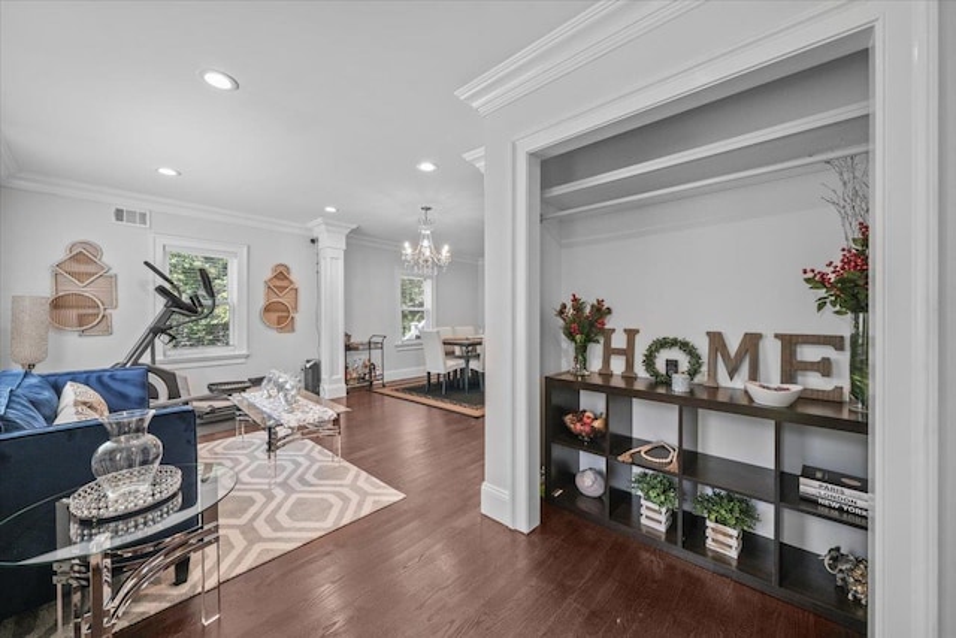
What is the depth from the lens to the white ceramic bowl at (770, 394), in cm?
161.4
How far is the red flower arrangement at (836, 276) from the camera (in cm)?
147.0
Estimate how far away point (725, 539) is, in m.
1.785
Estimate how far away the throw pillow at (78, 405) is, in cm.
224.5
